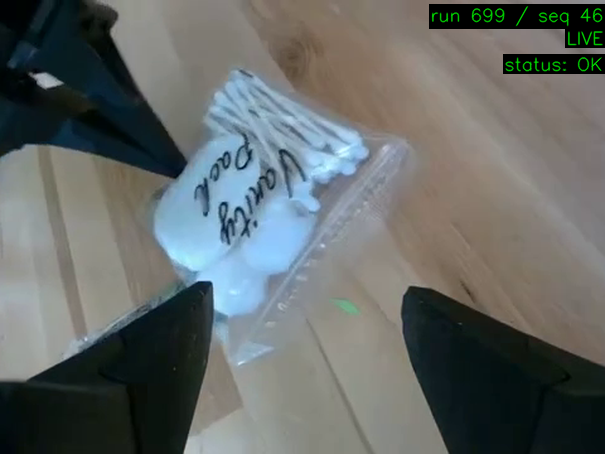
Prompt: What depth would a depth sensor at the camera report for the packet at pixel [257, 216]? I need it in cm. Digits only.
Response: 14.7

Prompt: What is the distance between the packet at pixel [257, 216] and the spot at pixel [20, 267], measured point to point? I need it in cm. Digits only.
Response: 23.8

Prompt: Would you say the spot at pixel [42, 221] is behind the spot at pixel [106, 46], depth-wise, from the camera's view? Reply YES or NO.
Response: YES

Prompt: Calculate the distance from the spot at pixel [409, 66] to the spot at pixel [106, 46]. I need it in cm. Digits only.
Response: 12.3

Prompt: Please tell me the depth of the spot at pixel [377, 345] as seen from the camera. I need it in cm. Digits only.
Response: 13.9

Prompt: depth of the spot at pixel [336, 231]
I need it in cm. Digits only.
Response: 15.3

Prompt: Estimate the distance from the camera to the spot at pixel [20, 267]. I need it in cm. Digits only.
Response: 28.4

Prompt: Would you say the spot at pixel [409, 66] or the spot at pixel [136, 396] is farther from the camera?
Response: spot at pixel [409, 66]

